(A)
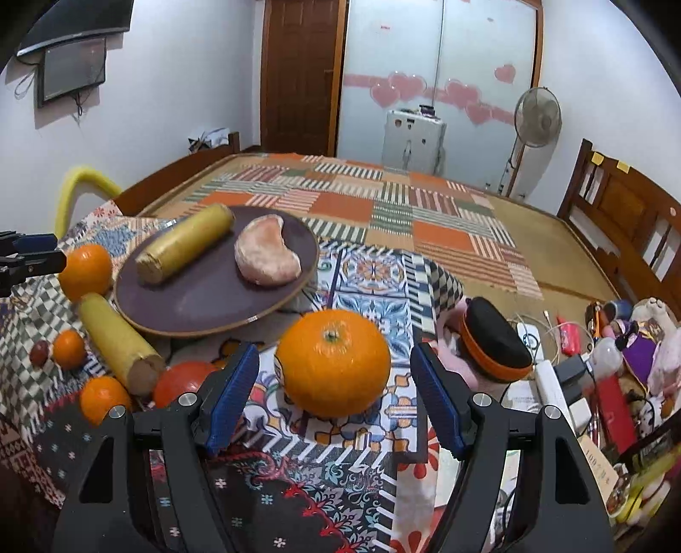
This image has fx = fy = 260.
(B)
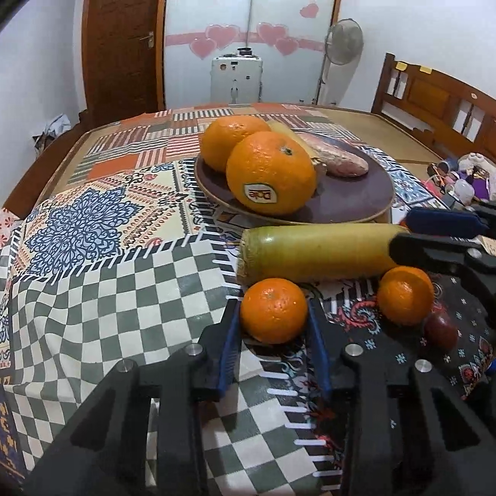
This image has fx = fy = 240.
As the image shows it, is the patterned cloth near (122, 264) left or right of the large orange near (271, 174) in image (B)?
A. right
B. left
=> B
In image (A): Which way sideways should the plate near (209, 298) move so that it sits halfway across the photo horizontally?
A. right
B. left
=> A
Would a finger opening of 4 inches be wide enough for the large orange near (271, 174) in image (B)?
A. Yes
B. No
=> A
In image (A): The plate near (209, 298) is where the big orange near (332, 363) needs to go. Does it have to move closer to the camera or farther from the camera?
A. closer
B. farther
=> B
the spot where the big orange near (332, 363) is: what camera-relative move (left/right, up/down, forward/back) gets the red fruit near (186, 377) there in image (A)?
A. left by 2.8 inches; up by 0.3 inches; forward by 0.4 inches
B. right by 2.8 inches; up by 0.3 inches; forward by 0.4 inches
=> B
